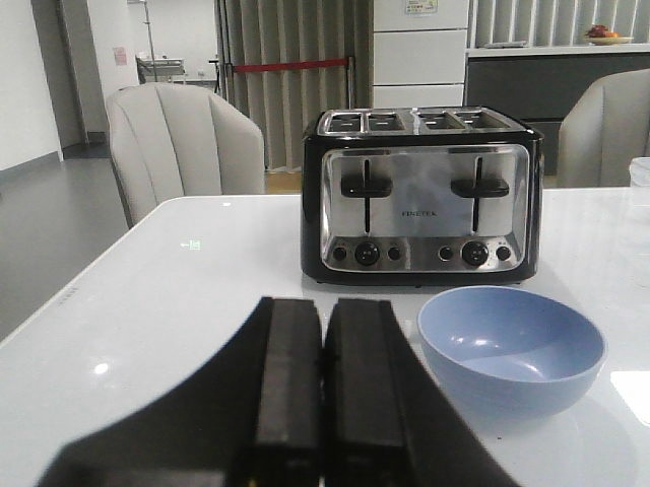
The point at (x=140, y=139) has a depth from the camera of 152.8 cm.
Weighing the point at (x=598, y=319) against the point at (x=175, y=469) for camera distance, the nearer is the point at (x=175, y=469).
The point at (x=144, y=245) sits 75.1 cm from the camera.
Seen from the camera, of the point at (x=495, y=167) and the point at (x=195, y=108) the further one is the point at (x=195, y=108).
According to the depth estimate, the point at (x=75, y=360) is 47.0 cm from the camera.
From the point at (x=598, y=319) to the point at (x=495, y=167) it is 18.4 cm.
